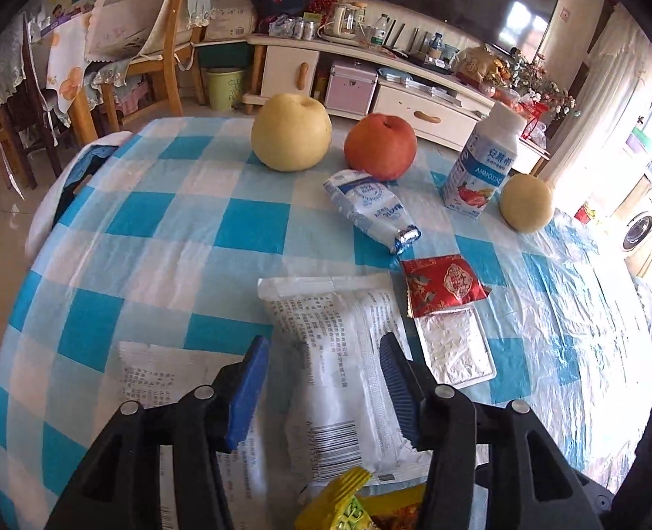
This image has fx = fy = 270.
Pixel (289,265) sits 196 mm from the camera.
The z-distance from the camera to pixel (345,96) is 1079 mm.
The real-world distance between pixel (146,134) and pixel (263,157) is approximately 206 mm.
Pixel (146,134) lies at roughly 274 mm from the camera.
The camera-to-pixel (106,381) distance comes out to 117 mm.
